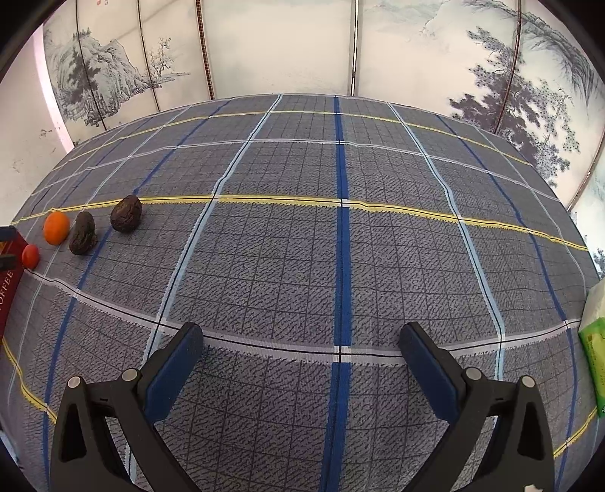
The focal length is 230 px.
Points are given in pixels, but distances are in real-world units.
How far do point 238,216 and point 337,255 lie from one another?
0.256 ft

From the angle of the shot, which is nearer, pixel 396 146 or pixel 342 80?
pixel 396 146

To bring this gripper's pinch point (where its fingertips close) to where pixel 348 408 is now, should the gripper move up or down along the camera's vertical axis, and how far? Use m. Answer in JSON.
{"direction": "down", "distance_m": 0.033}

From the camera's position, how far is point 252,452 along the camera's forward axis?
3.05 inches

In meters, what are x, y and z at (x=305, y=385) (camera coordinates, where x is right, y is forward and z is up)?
(0.002, 0.098, -0.060)

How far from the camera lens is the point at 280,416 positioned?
89 millimetres

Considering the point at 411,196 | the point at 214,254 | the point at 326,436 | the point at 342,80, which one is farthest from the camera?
the point at 342,80

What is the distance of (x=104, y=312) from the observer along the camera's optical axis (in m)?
0.117

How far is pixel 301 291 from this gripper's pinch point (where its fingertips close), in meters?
0.018

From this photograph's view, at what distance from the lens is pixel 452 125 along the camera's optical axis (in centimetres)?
31.7

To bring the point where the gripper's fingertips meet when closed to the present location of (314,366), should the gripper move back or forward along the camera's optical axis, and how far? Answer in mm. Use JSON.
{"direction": "back", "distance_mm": 26}

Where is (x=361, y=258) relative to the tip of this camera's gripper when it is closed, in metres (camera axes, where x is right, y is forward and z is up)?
(0.036, 0.011, 0.036)

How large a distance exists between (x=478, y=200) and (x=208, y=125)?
362 millimetres

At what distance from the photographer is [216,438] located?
0.264 feet

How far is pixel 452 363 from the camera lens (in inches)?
2.69

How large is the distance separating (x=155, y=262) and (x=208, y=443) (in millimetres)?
122

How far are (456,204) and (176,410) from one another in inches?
10.06

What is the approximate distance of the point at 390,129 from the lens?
0.874ft

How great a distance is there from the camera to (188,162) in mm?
222

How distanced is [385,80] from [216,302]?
75.9cm

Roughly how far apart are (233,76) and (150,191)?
2.229 ft

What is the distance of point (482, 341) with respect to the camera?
101 millimetres

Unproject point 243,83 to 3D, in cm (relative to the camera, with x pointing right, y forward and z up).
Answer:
(-19.4, 61.3, 59.0)

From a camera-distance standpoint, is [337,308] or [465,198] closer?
[337,308]

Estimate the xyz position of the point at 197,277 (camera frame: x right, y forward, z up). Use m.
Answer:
(-0.064, 0.135, -0.013)

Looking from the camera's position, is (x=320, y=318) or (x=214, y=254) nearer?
(x=320, y=318)

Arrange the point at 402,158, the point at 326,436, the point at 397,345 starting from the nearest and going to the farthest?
the point at 326,436
the point at 397,345
the point at 402,158
